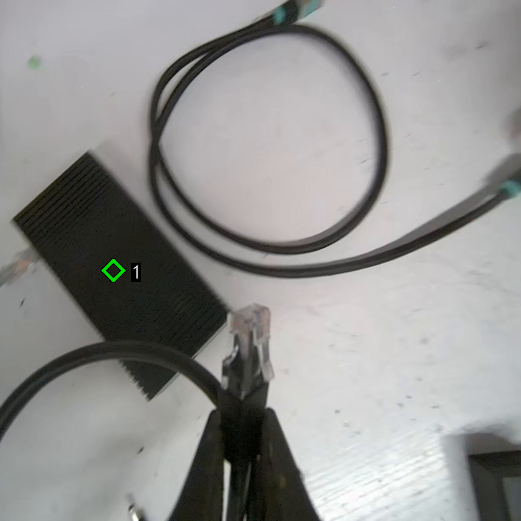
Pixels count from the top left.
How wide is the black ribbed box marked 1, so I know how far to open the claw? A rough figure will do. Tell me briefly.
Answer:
My estimate is 65 millimetres.
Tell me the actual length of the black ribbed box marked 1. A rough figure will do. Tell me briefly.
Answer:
My estimate is 140 millimetres.
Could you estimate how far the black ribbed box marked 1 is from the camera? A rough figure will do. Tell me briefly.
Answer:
Looks like 180 millimetres.
